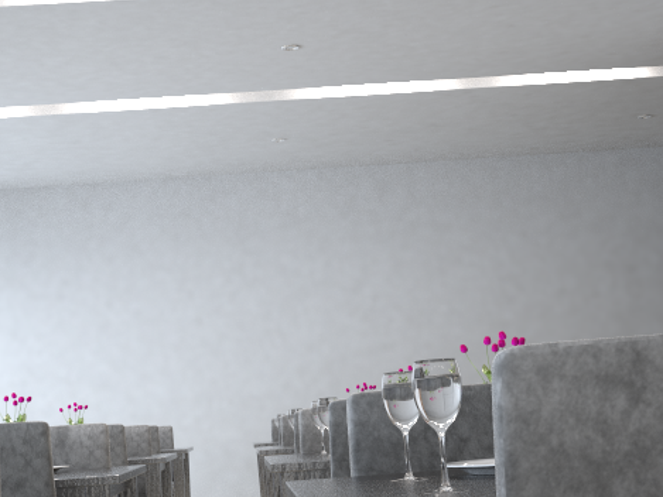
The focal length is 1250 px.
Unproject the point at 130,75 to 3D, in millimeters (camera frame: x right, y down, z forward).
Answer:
(-1005, -867, 6208)

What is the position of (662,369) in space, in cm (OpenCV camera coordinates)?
(23, 8, 88)

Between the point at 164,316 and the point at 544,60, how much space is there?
3413 mm

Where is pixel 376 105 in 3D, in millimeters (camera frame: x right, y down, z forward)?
(258, -826, 7214)

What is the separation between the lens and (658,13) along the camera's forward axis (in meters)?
5.94

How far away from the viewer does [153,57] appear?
5935mm

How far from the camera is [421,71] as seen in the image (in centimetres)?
658

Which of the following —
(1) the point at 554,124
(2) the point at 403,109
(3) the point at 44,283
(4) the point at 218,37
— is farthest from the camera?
(3) the point at 44,283

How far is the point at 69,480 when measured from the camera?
8.84 feet

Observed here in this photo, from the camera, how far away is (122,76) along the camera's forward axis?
6.22m

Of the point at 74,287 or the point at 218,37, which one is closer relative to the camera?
the point at 218,37

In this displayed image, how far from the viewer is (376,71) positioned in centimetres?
651

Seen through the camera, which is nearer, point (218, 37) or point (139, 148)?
point (218, 37)

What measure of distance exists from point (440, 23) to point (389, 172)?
10.4 feet

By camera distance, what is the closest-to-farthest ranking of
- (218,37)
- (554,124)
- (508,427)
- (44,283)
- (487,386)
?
(508,427), (487,386), (218,37), (554,124), (44,283)

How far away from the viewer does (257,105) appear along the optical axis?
6.99 m

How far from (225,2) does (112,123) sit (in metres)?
2.06

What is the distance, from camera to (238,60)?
6101 millimetres

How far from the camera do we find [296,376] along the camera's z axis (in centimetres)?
866

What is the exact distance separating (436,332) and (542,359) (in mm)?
7937

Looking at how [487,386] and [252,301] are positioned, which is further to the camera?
[252,301]

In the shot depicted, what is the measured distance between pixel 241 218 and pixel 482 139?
1.77m

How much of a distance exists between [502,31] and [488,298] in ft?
10.4
